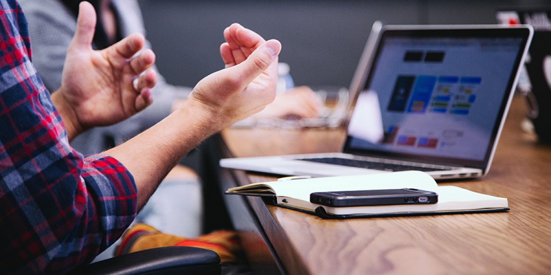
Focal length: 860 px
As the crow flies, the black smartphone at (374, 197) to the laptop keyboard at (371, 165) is 260 millimetres.
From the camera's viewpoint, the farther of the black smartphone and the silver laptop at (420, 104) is the silver laptop.
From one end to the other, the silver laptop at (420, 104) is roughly 414 millimetres.
